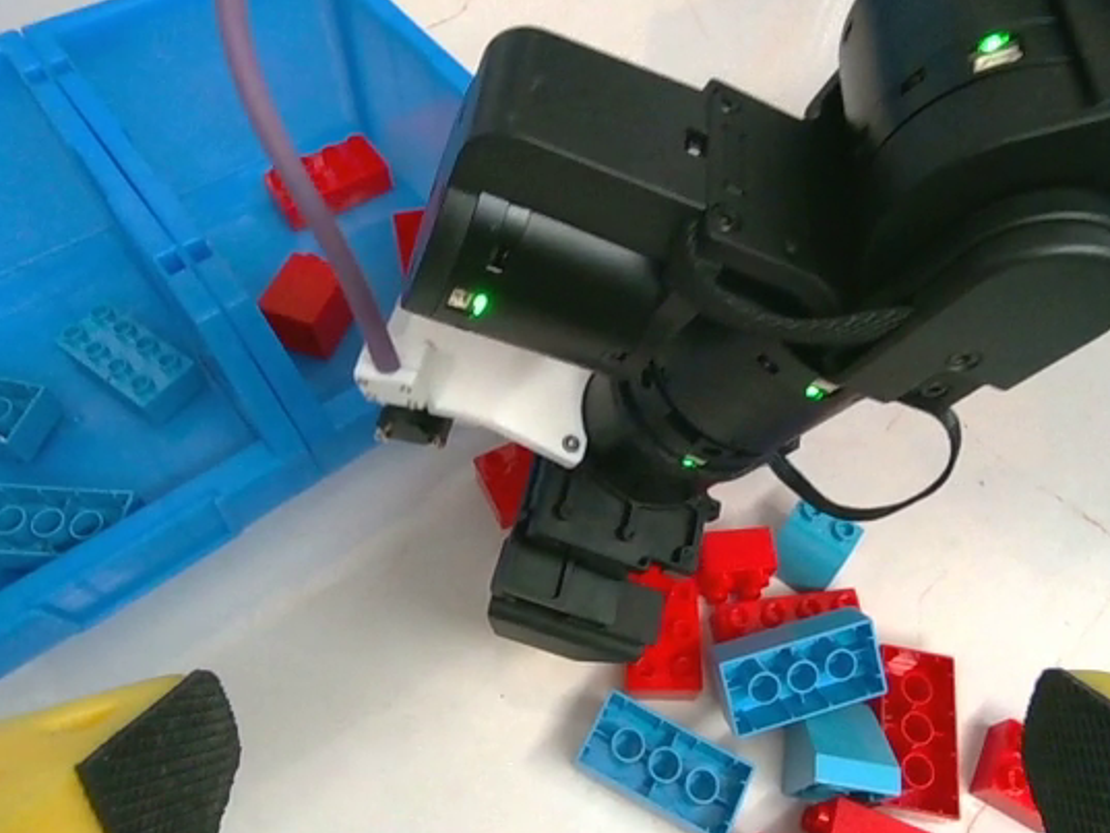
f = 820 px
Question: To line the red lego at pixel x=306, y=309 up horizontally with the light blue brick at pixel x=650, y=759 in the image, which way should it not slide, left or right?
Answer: Left

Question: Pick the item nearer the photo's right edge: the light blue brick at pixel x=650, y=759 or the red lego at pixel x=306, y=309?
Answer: The light blue brick

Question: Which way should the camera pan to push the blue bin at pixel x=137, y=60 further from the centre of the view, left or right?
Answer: Right

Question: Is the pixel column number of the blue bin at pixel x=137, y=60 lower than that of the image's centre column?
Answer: Yes

